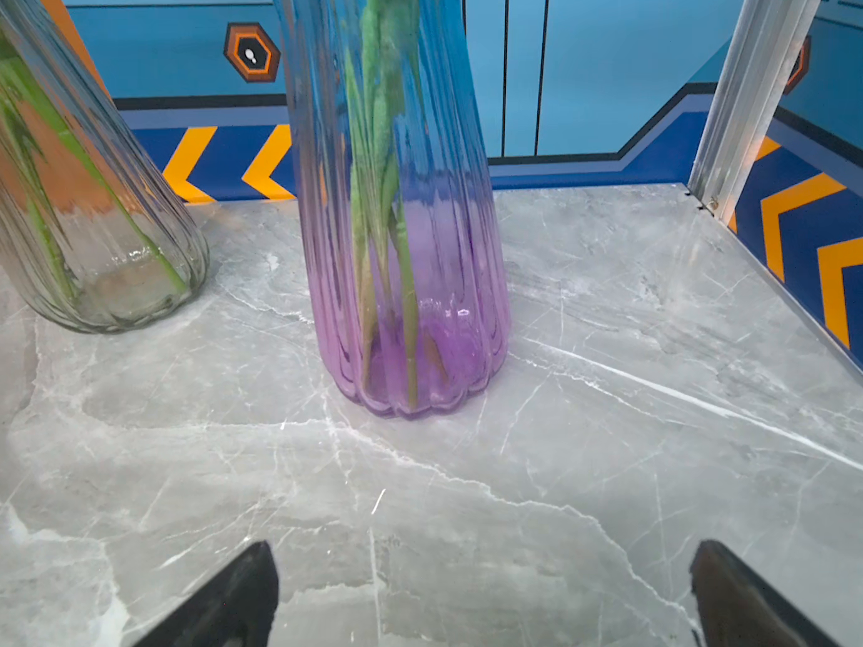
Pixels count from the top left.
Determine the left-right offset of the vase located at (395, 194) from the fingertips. I'd say 39 millimeters left.
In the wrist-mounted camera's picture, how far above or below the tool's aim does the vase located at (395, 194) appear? Should be 55 millimeters up.
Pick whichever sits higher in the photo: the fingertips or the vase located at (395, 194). In the photo, the vase located at (395, 194) appears higher than the fingertips.
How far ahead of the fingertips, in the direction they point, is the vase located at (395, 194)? Around 116 millimeters to go.
